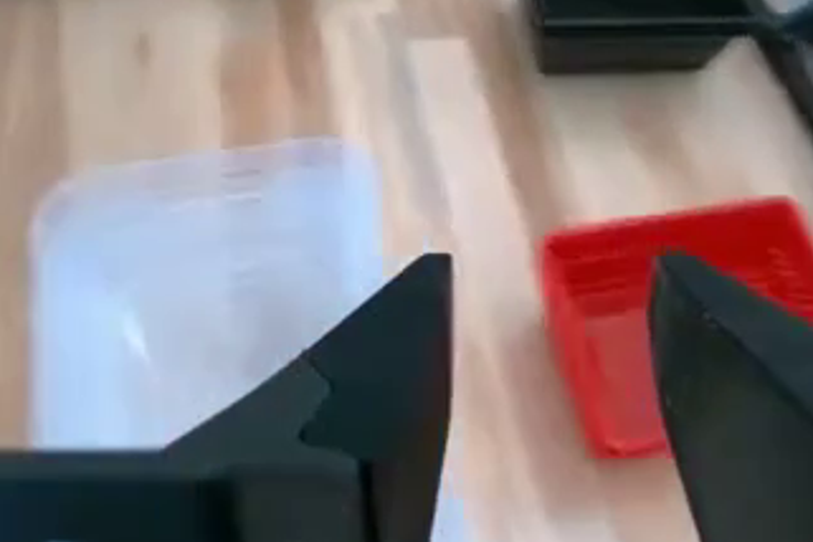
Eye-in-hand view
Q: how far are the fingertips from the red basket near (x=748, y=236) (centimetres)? about 38.0cm
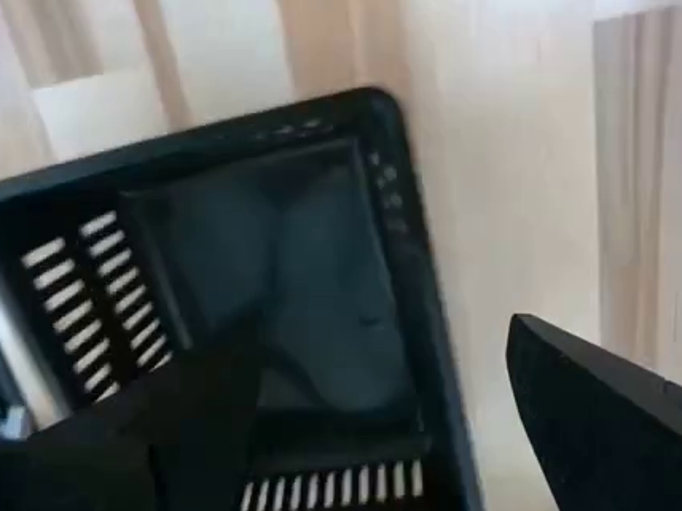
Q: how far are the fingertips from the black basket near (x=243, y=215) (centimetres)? about 9.3cm
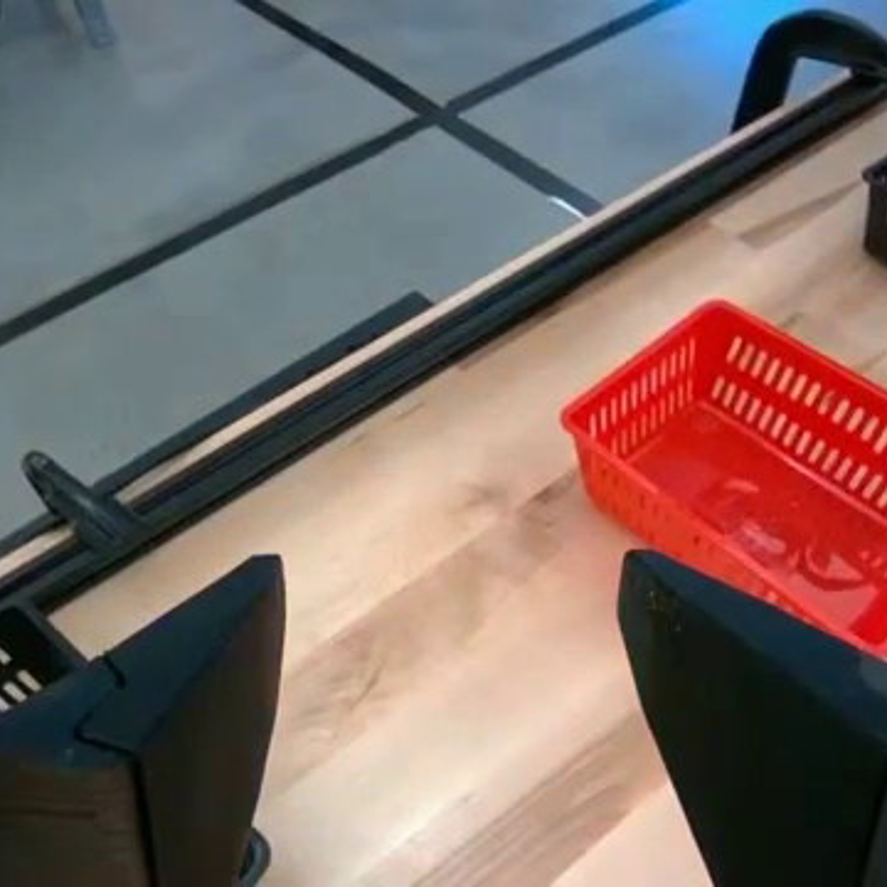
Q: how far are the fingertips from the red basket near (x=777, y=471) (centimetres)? about 33.0cm
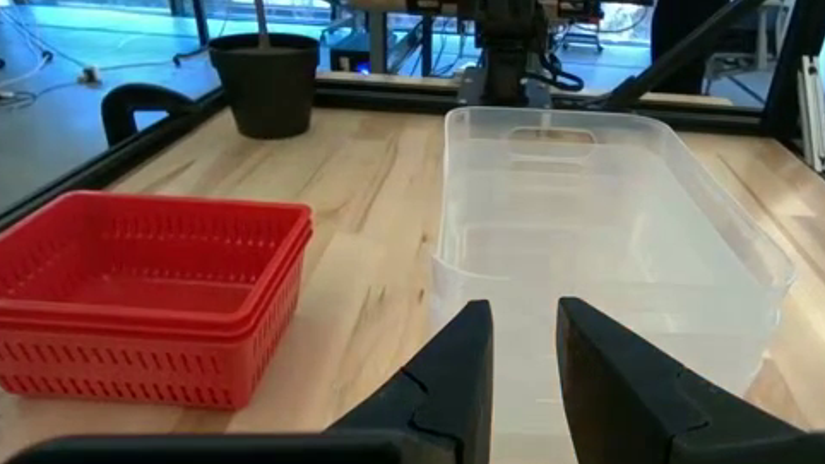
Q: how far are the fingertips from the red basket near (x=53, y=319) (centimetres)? about 24.9cm
